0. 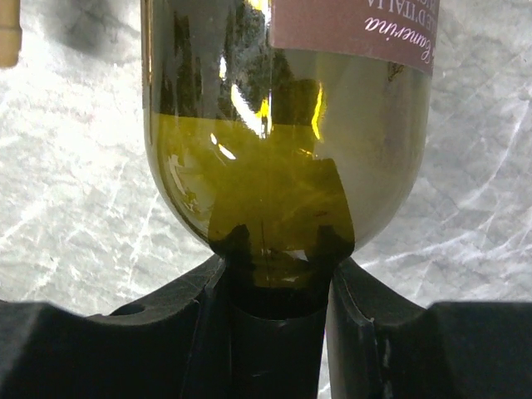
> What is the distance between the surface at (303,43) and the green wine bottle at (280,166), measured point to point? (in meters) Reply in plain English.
Measured in 3D, the distance from the surface at (303,43) to the green wine bottle at (280,166) is 0.023 metres.
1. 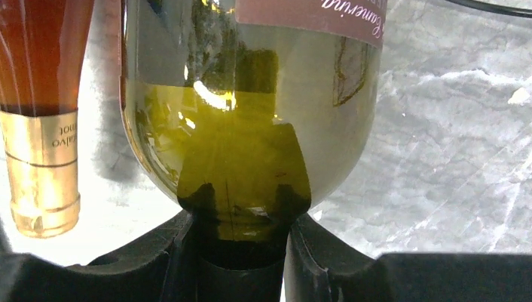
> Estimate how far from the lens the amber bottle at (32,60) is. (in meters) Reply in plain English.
The amber bottle at (32,60) is at a depth of 0.124 metres.
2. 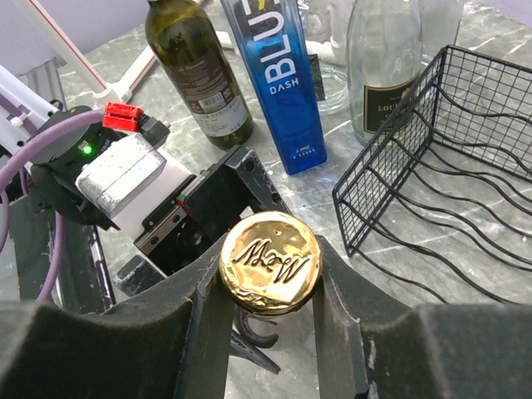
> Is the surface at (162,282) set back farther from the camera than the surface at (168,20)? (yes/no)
No
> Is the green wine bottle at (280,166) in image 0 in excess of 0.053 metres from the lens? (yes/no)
Yes
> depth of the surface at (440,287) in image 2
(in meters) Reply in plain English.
The range from the camera to the surface at (440,287) in image 2 is 0.373 metres.
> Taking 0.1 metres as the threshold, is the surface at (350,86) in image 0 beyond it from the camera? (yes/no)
No
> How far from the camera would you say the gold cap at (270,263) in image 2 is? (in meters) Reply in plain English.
The z-distance from the camera to the gold cap at (270,263) in image 2 is 0.102 metres.
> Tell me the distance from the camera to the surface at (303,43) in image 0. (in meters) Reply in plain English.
The surface at (303,43) in image 0 is at a depth of 0.064 metres.
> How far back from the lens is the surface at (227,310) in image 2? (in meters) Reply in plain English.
The surface at (227,310) in image 2 sits 0.118 metres from the camera.
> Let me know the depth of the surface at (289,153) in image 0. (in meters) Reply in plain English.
The camera sees the surface at (289,153) in image 0 at a depth of 0.070 metres.
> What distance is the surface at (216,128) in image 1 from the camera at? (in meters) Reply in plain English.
Measured from the camera, the surface at (216,128) in image 1 is 0.072 metres away.
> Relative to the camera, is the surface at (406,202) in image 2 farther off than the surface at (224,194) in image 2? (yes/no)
Yes
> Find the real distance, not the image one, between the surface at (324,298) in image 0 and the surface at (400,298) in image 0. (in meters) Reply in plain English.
Between the surface at (324,298) in image 0 and the surface at (400,298) in image 0, the distance is 0.024 metres.
